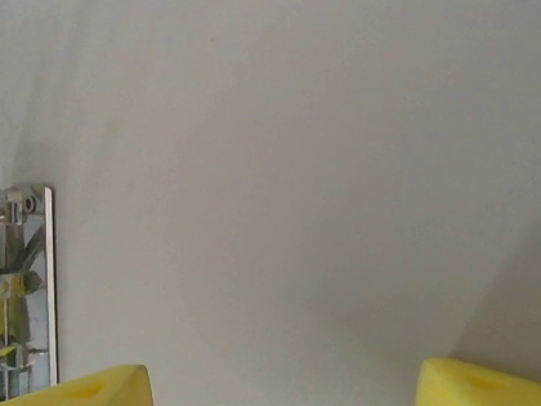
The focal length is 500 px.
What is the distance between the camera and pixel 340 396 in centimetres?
10.7

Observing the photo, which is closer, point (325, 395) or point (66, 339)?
point (325, 395)

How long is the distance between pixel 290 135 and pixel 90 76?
77 mm

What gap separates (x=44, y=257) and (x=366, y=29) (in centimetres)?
12.6

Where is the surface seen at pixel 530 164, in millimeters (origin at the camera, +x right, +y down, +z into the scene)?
(44, -7, 85)

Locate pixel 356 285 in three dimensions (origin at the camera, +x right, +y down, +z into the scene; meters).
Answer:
(0.018, 0.017, 0.104)

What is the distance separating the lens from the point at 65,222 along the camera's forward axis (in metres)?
0.163

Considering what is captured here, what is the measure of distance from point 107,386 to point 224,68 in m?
0.077

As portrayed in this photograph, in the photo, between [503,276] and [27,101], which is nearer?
[503,276]

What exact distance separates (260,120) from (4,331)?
11.3cm

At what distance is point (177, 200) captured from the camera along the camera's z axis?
134 millimetres

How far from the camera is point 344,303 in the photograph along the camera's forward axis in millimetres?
106

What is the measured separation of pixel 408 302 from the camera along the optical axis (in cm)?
9.8

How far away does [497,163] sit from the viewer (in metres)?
0.088

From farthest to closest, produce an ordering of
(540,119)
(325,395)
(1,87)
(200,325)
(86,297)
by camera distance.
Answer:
(1,87) → (86,297) → (200,325) → (325,395) → (540,119)

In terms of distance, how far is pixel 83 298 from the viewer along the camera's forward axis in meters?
0.158

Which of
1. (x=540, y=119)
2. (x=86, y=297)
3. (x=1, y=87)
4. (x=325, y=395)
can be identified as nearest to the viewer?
(x=540, y=119)

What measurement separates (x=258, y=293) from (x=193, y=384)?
0.033 m

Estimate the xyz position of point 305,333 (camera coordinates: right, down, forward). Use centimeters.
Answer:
(0.8, 2.9, 11.1)

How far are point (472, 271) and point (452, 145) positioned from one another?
23 millimetres

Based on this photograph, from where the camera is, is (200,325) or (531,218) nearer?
(531,218)

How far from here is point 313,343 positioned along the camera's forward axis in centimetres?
11.0

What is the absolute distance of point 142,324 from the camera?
0.142 metres
